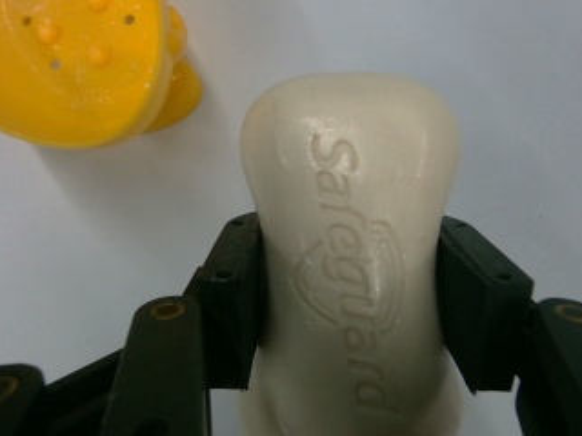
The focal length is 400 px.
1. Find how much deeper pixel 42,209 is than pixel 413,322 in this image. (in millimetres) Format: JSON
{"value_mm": 88}
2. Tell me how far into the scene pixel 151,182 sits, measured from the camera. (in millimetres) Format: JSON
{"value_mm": 165}
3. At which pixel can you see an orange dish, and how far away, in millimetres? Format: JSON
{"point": [62, 69], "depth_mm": 136}
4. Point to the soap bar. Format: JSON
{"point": [350, 226]}
